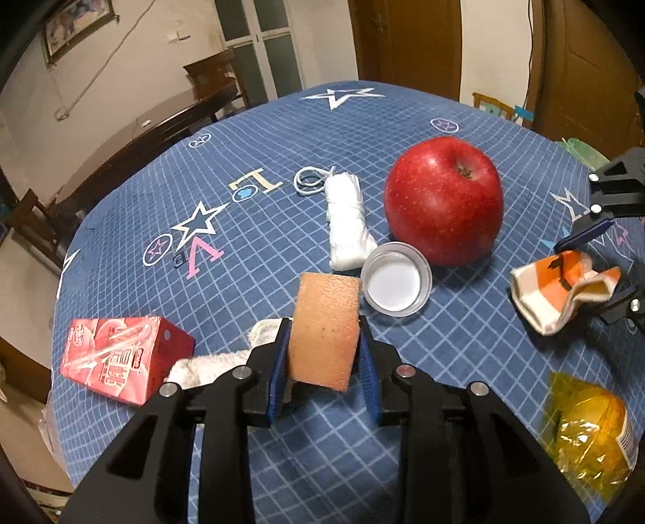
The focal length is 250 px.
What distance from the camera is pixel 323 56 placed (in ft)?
5.640

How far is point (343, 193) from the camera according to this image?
0.557 ft

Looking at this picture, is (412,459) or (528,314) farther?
(528,314)

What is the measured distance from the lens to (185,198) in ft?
0.800

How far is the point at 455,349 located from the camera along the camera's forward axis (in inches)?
4.56

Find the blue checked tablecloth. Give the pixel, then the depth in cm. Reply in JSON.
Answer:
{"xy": [250, 242], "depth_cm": 18.3}

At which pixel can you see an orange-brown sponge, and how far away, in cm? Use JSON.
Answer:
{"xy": [325, 327], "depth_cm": 10.0}

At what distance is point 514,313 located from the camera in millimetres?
119

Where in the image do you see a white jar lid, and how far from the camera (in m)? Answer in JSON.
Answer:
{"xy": [395, 278], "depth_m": 0.136}

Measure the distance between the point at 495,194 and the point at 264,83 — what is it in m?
2.457

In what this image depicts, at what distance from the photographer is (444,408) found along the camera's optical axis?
0.060 meters

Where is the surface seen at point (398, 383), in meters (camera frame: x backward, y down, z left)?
(-0.071, 0.037, -0.023)

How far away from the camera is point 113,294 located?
17.8cm

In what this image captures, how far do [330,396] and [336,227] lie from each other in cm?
10.1

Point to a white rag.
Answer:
(210, 363)

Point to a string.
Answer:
(347, 218)

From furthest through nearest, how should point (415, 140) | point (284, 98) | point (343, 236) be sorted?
point (284, 98)
point (415, 140)
point (343, 236)

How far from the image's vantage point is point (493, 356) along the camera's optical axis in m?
0.108

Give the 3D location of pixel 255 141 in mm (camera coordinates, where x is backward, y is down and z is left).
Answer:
(-299, -172, 96)

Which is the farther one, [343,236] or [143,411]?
[343,236]

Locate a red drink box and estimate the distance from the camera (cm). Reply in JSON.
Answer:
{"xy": [121, 359], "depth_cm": 9.9}

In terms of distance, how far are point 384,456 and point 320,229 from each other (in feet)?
0.497

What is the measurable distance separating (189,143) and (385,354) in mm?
458
